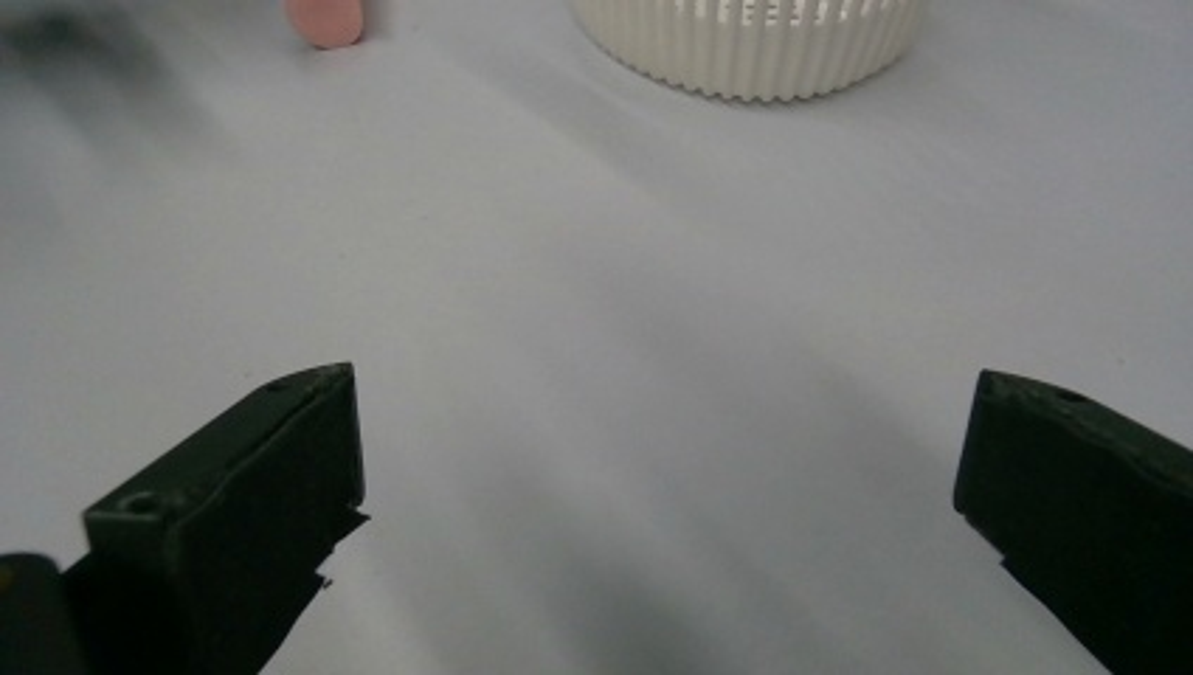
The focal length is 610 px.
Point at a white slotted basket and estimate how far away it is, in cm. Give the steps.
Position in the image: (747, 49)
Opposite edges: (609, 50), (901, 50)
Size in the image = 901 - 609 = 292 px
True size ≈ 10.8 cm
Distance = focal length × true size / size in the image = 610 × 10.8 / 292 = 22.6 cm
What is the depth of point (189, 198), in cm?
22.1
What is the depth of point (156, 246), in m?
0.208
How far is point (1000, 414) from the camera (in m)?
0.078
